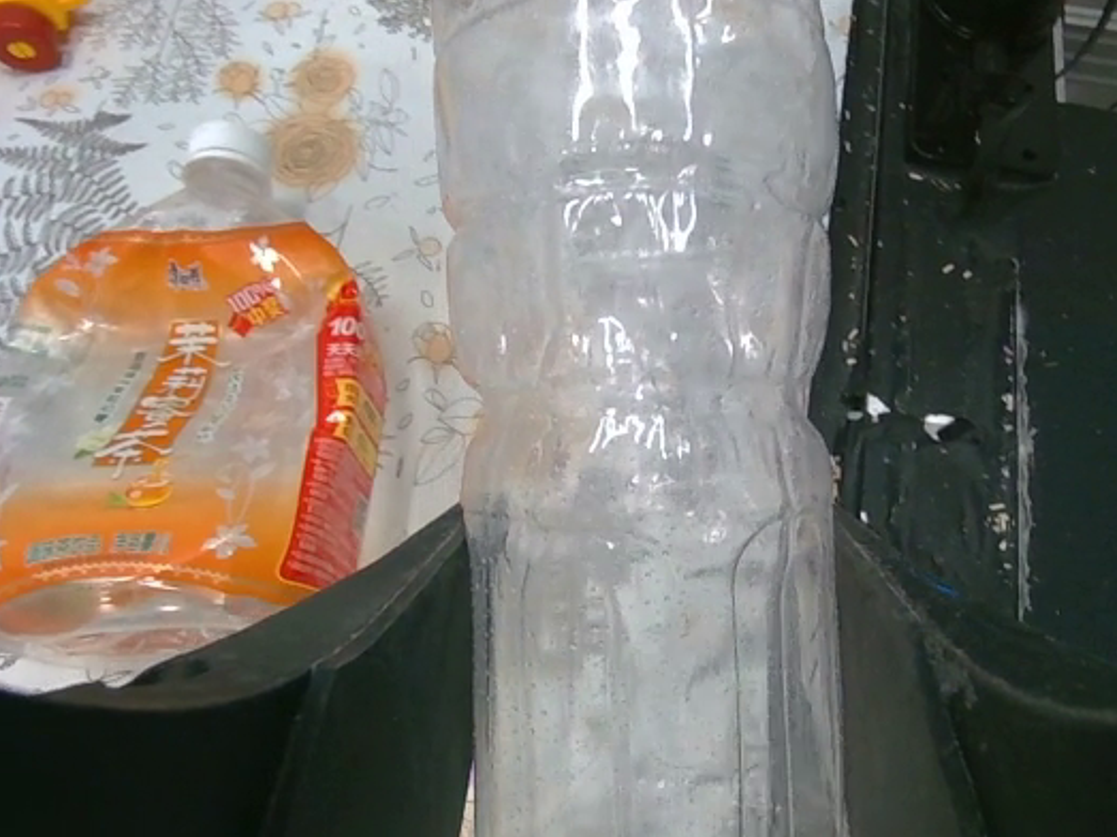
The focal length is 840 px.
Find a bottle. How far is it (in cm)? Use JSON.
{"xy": [635, 73], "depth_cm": 9.8}
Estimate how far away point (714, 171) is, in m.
0.099
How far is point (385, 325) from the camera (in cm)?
34.2
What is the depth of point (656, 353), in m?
0.098
